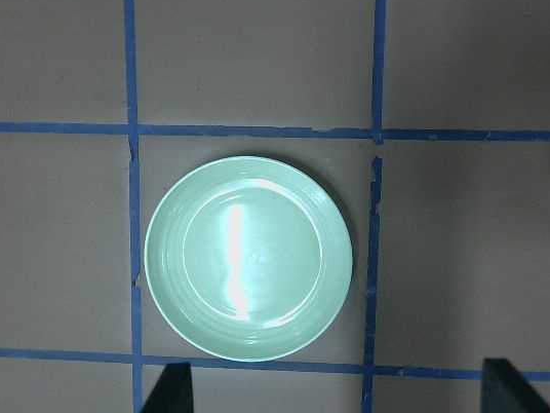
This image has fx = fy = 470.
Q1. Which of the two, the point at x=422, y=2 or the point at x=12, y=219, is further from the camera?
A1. the point at x=12, y=219

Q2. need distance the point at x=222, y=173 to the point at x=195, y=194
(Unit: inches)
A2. 1.4 inches

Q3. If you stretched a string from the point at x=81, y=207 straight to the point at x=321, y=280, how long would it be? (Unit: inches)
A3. 10.2 inches

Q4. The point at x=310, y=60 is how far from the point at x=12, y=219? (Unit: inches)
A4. 13.7 inches

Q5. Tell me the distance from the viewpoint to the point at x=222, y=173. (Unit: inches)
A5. 18.5 inches

